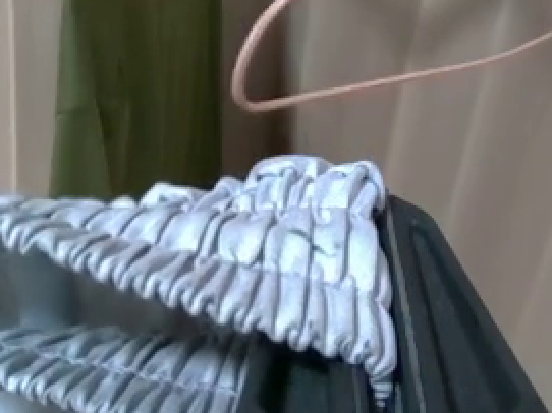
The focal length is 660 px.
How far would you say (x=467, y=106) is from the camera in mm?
675

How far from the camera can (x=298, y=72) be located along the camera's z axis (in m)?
0.730

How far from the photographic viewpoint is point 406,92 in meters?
0.693

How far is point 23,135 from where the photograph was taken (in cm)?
85.8

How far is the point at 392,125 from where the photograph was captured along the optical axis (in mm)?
712

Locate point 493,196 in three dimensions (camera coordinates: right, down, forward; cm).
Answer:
(23.5, -1.0, 70.1)

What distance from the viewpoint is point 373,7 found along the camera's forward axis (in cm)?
66.9

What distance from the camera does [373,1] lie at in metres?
0.666

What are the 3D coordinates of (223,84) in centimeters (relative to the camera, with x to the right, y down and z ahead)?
(-5.9, -13.8, 76.6)

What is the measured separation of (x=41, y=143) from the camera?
0.871 metres

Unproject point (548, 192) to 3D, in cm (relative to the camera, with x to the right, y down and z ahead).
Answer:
(28.5, -1.4, 67.5)

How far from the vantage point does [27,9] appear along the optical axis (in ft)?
2.505
